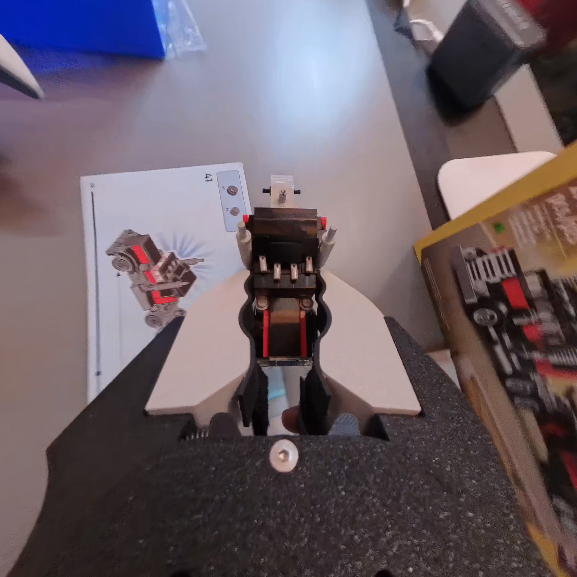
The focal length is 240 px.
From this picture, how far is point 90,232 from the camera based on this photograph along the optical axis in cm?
18.4

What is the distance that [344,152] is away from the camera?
233 mm

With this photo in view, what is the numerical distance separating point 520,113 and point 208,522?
0.442 metres

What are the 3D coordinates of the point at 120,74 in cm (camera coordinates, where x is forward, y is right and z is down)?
(21.7, -15.1, -19.1)

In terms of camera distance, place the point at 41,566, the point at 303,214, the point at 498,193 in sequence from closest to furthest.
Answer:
the point at 41,566 → the point at 303,214 → the point at 498,193

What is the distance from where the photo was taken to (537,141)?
0.273 meters

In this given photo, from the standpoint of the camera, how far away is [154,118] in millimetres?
213

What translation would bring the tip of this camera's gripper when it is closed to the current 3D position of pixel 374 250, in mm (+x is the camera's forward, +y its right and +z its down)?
(71, 79, -26)

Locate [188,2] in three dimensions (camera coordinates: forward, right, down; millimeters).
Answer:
(246, -101, -290)

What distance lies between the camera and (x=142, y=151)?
205 mm

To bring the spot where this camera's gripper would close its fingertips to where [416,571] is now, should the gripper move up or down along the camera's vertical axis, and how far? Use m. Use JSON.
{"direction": "down", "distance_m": 0.052}

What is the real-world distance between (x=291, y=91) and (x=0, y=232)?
27.1 cm

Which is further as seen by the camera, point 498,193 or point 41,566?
point 498,193

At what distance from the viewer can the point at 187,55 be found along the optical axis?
0.760ft

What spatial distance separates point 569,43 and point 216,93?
2.458 meters

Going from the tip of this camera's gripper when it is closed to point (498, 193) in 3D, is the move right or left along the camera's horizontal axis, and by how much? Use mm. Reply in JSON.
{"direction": "right", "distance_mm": 126}

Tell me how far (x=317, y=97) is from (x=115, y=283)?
25.4cm

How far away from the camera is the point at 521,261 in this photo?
0.137 m

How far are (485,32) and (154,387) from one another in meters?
0.373

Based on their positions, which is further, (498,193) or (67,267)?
(67,267)

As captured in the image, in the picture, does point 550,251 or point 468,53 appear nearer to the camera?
point 550,251

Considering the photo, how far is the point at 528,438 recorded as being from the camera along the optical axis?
0.491ft

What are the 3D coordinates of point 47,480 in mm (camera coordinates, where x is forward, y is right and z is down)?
(137, -136, 108)

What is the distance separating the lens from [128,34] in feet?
0.668

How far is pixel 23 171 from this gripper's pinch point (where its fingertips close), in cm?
22.3

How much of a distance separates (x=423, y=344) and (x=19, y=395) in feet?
0.954

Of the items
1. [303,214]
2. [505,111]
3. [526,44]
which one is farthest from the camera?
[505,111]
